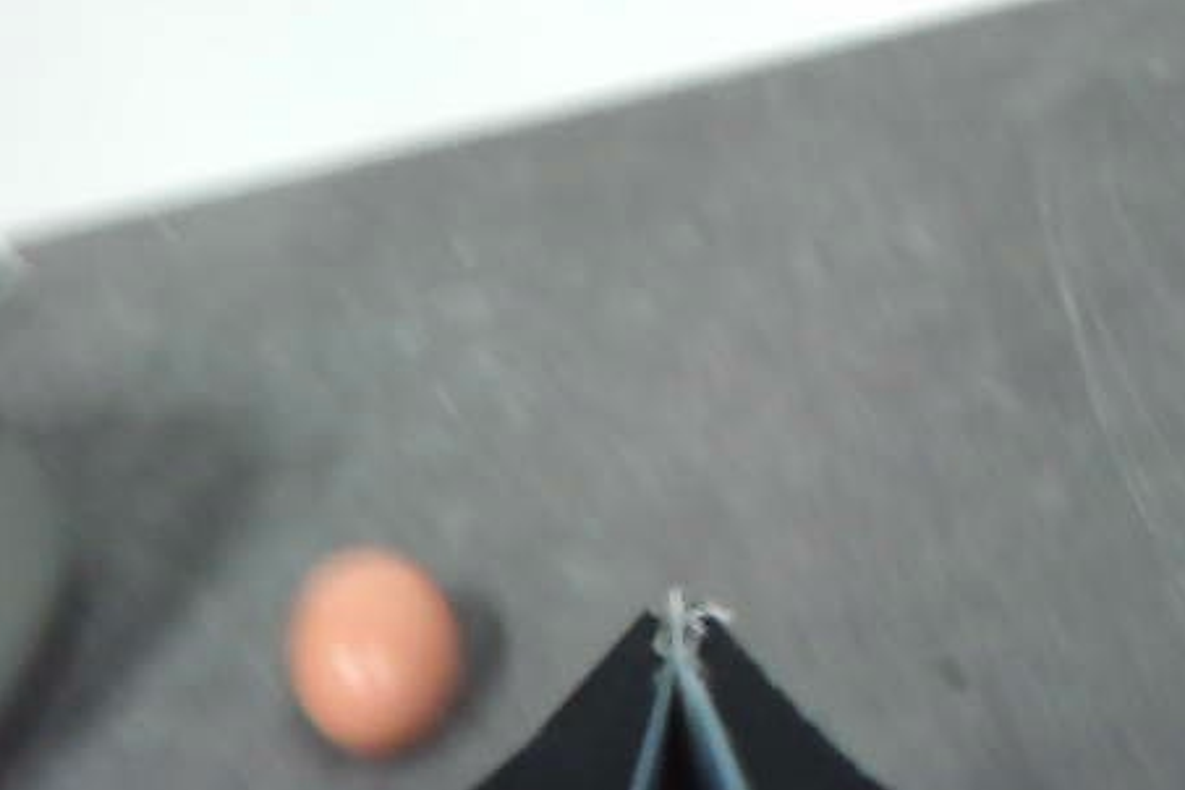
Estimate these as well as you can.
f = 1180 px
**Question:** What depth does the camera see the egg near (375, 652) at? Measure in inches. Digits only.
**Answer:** 11.9

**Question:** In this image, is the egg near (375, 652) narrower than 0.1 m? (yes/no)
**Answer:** Yes

